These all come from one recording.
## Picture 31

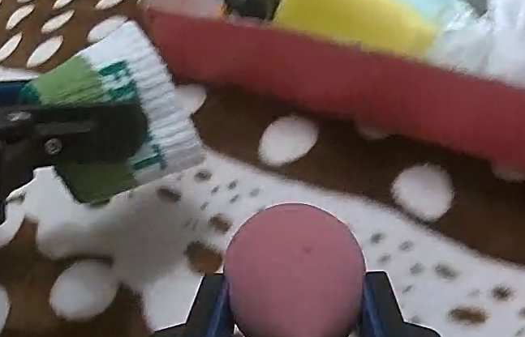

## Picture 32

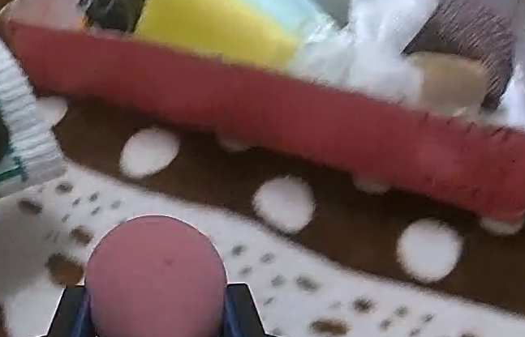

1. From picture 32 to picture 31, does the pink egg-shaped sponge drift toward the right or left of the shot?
Right.
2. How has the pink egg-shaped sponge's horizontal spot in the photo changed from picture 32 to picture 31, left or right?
Right.
